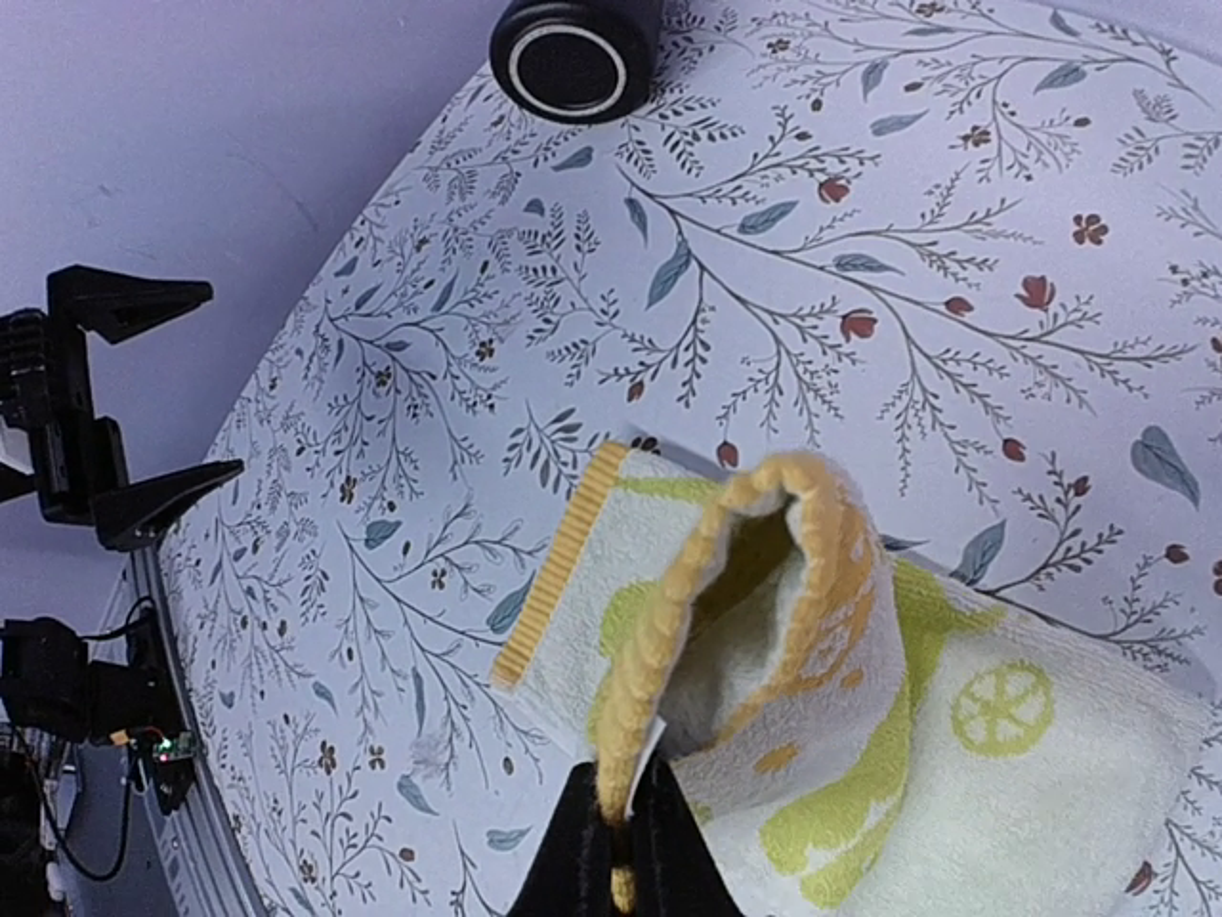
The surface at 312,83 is 95 mm above the tabletop.
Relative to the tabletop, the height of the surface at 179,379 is 41 mm.
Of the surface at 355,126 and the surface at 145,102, the surface at 145,102 is higher.
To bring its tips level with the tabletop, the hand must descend 134 mm.
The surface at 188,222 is 114 mm above the tabletop.
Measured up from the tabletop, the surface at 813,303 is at 0 mm.
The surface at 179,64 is 208 mm above the tabletop.
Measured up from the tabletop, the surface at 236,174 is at 101 mm.
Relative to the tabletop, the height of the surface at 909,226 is 0 mm.
